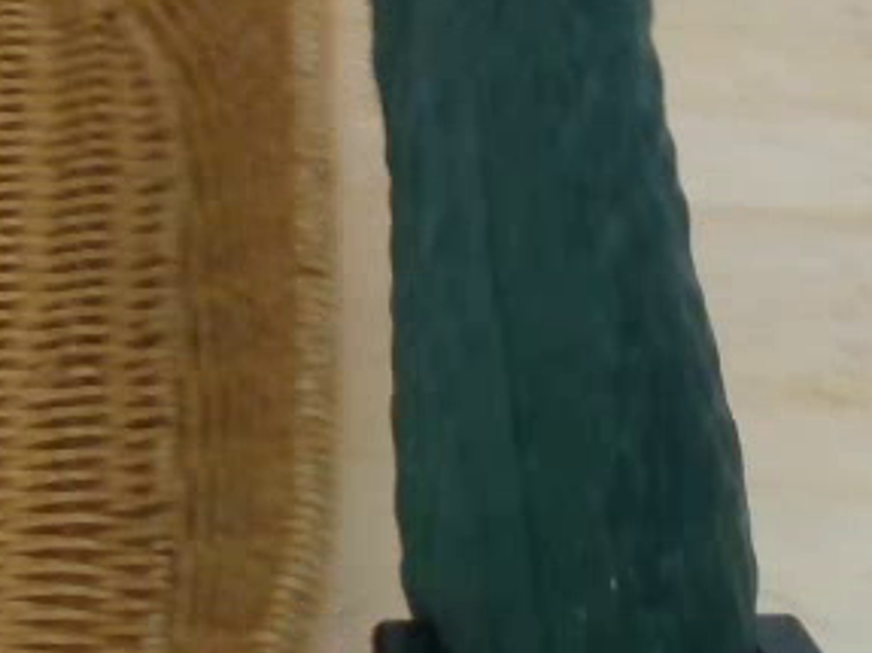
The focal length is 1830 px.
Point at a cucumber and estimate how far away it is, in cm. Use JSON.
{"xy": [569, 447], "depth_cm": 17.6}
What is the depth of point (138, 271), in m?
0.436
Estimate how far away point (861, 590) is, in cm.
38.1
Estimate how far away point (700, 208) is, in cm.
41.8
